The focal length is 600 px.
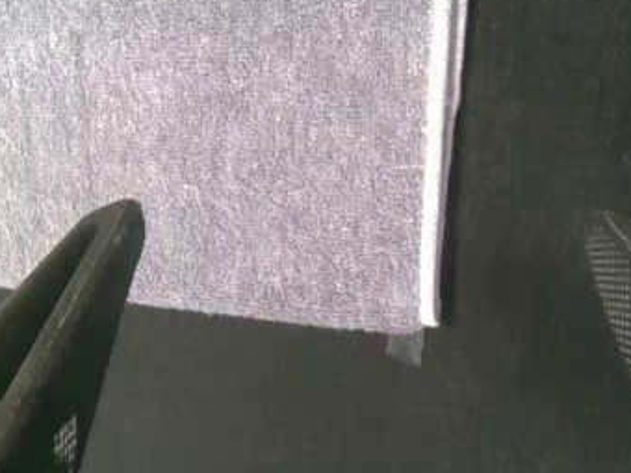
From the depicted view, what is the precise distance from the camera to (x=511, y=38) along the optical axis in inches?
7.59

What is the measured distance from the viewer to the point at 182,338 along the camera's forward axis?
264 mm

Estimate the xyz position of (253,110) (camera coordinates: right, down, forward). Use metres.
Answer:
(-0.023, -0.046, 0.222)

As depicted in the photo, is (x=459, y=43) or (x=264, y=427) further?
(x=264, y=427)

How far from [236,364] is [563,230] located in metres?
0.141

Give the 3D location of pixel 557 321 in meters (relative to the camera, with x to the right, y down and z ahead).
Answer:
(0.083, 0.029, 0.206)

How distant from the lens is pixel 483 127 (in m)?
0.201

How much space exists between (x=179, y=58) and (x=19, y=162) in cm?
9.5

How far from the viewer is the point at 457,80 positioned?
0.652ft

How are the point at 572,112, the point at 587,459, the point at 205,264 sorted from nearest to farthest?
the point at 572,112 → the point at 587,459 → the point at 205,264

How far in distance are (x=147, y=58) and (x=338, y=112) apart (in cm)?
7.9

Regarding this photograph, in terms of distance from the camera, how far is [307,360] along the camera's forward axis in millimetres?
244

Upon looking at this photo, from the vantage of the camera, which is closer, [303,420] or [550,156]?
[550,156]

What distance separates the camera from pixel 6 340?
88 millimetres

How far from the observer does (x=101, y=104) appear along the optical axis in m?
0.244

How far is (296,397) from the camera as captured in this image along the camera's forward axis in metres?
0.250

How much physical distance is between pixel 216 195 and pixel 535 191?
117 mm

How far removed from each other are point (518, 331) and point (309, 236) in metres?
0.083

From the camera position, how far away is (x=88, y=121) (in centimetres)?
24.8

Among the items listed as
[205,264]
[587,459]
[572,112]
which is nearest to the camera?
[572,112]

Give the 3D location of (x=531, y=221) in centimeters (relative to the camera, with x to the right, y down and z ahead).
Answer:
(7.2, -0.5, 20.2)

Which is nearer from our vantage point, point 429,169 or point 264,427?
point 429,169

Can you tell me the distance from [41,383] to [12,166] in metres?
0.218
